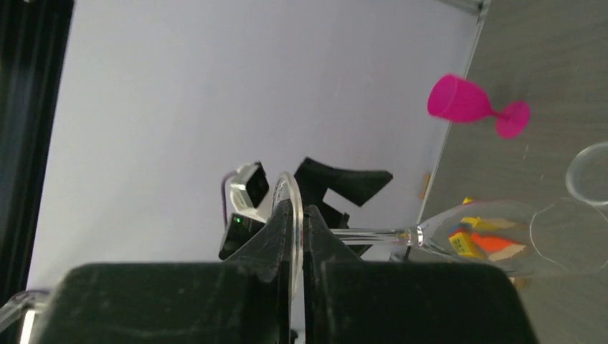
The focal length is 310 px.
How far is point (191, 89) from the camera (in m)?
0.750
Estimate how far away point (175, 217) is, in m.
0.793
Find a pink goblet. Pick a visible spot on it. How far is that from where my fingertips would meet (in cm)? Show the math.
Where the fingertips would meet: at (299, 208), depth ≈ 14.9 cm
Pink goblet: at (459, 104), depth ≈ 54.8 cm
Ahead = object depth − fingertip depth = 54.8 − 14.9 = 39.9 cm
Right of the fingertips ≈ 27.6 cm
Down from the fingertips ≈ -13.9 cm
Distance = √(ahead² + right² + down²) = √(39.9² + 27.6² + (-13.9)²) = 50.5 cm
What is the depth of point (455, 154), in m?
0.754
